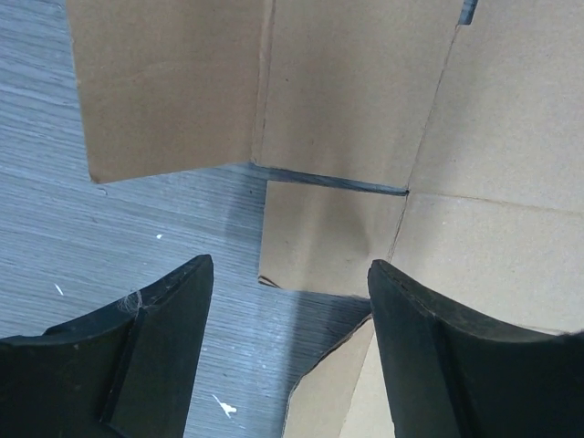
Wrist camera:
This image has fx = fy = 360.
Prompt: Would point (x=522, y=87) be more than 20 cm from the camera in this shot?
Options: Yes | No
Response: No

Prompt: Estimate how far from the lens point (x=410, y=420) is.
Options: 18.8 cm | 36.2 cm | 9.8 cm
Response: 9.8 cm

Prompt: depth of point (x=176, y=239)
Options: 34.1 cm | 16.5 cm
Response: 16.5 cm

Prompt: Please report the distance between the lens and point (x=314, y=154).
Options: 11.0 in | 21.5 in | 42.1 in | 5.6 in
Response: 5.6 in

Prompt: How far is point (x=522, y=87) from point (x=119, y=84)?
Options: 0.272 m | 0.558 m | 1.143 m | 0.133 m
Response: 0.133 m

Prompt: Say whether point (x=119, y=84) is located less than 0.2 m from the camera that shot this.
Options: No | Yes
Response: Yes

